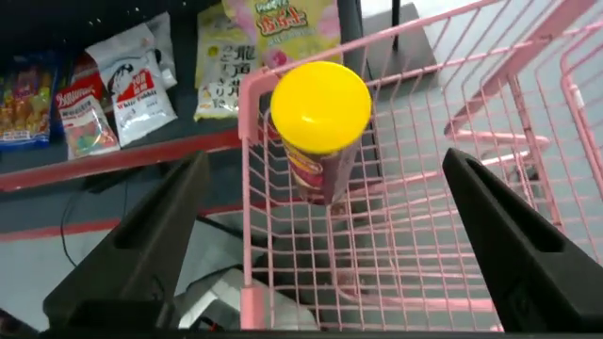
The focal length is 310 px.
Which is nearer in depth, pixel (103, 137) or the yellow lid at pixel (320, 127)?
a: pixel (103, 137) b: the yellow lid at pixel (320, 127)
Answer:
b: the yellow lid at pixel (320, 127)
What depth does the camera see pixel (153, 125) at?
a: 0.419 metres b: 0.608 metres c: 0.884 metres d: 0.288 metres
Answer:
b: 0.608 metres
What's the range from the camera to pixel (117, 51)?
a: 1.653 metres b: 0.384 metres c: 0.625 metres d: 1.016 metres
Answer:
c: 0.625 metres
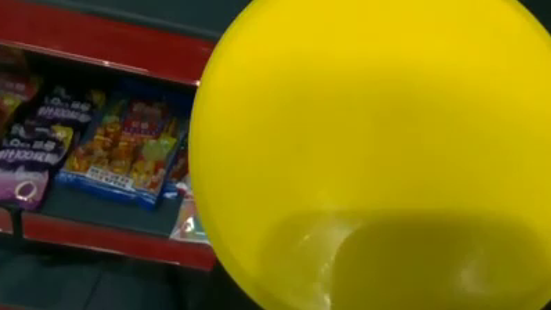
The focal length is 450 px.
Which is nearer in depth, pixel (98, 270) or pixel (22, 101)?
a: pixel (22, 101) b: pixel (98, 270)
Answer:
a: pixel (22, 101)
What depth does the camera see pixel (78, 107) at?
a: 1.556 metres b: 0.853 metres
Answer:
b: 0.853 metres
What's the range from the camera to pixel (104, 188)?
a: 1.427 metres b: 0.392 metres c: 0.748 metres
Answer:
c: 0.748 metres
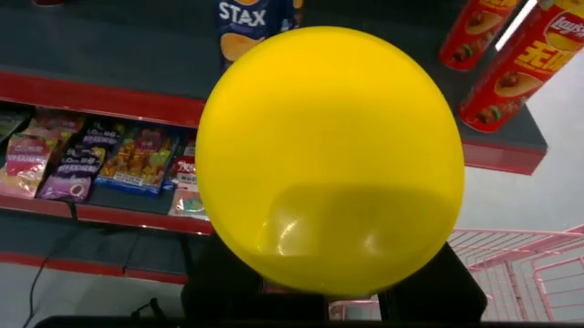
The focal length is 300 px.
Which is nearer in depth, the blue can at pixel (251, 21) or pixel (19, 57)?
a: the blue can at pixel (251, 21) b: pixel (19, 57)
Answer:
a: the blue can at pixel (251, 21)
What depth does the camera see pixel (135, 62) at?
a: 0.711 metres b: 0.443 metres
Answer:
b: 0.443 metres
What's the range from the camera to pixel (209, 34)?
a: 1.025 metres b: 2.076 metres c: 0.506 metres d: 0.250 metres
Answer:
c: 0.506 metres
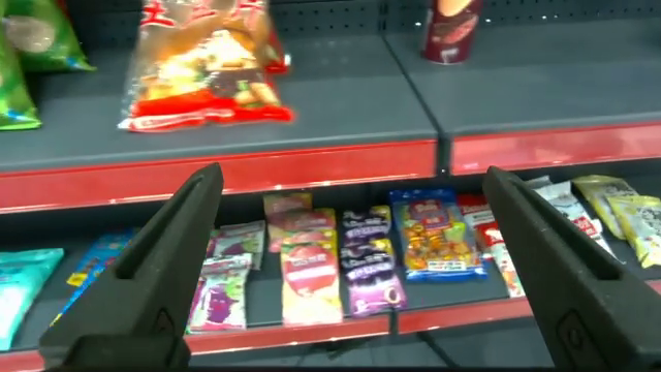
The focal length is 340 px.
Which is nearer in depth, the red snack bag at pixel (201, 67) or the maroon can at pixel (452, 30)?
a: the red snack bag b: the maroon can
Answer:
a: the red snack bag
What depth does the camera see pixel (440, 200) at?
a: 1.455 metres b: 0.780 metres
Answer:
b: 0.780 metres
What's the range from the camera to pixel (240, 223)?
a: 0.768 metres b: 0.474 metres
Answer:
a: 0.768 metres
